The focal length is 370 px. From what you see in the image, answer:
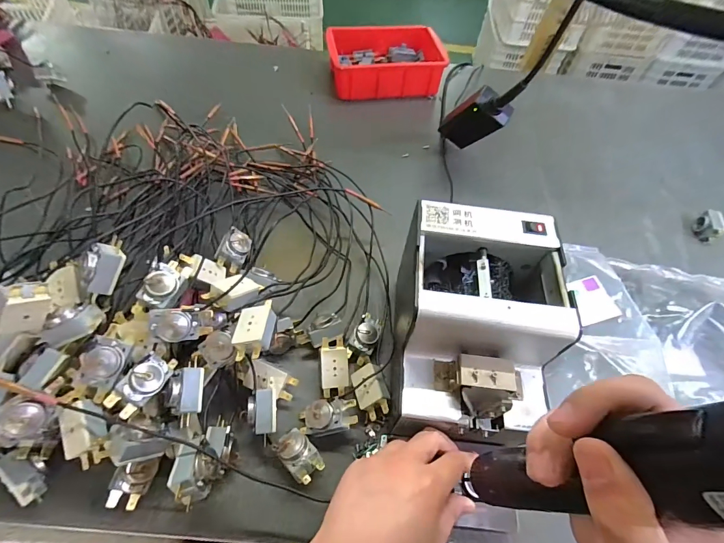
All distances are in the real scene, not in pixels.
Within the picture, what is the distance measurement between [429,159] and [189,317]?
432 millimetres

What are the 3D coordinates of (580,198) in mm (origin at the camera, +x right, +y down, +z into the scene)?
(337, -113, 566)

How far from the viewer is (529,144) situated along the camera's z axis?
62.4 centimetres

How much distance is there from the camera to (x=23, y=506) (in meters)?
0.297

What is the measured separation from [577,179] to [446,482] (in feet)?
1.731

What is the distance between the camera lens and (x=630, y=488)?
13.9 centimetres

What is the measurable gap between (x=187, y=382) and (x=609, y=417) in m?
0.307

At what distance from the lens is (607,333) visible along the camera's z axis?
1.368 ft

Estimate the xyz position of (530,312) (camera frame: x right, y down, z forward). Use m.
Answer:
(0.129, 0.031, 0.281)

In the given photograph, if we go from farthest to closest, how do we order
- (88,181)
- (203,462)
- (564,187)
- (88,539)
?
(564,187) → (88,181) → (88,539) → (203,462)

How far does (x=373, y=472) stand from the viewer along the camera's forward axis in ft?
0.886

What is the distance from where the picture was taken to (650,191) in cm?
56.8

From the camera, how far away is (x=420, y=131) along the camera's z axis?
68.3 cm

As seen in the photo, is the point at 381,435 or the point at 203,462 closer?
the point at 203,462

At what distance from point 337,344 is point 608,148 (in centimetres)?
59.2

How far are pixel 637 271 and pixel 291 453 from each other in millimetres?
448

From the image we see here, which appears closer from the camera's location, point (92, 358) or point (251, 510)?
point (92, 358)

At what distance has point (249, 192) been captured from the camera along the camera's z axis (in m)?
0.498

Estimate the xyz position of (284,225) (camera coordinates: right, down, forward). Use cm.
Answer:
(-10.6, -6.2, 50.0)

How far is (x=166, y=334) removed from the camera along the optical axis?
317mm

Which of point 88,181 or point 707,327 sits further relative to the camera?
point 88,181

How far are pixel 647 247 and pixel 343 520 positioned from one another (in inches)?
20.70

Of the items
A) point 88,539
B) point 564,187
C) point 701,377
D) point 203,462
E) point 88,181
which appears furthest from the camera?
point 564,187
